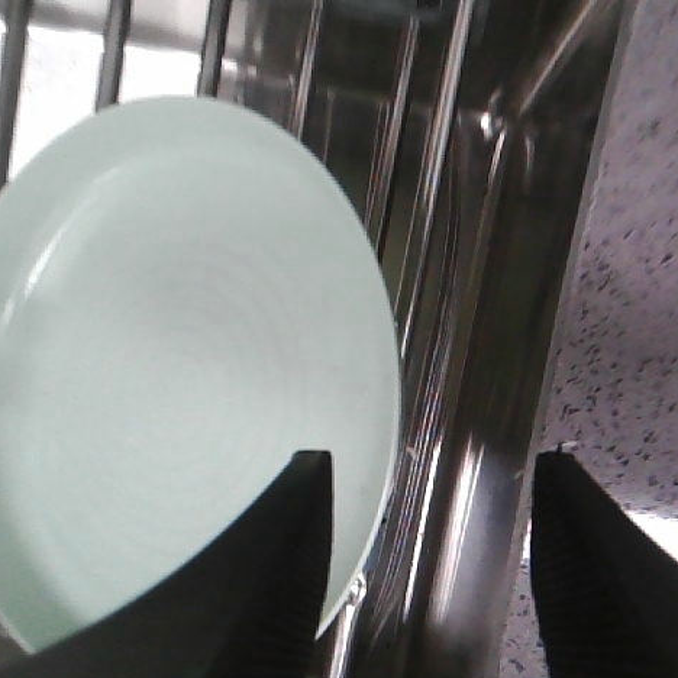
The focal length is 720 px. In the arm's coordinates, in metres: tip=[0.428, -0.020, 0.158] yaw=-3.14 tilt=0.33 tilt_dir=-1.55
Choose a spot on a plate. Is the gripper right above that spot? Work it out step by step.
Plate: pixel (184, 326)
Going straight down, the gripper lands at: (433, 420)
Offset right in the picture ≈ -0.082 m
Offset up in the picture ≈ 0.023 m
Picture right, in the arm's axes = (cos(yaw), sin(yaw)) = (cos(-3.14), sin(-3.14)) = (-1.000, -0.002)
Picture up, in the arm's axes = (-sin(yaw), cos(yaw)) = (0.002, -1.000)
Move = offset right × picture right + offset up × picture up = -0.082 × (-1.000, -0.002) + 0.023 × (0.002, -1.000) = (0.082, -0.023) m
New position = tip + move = (0.428, -0.020) + (0.082, -0.023) = (0.510, -0.043) m
Length of the move = √(0.082² + (-0.023)²) = 0.085 m
Lined up (within 0.02 m)? 0.085 ≥ 0.02, so no
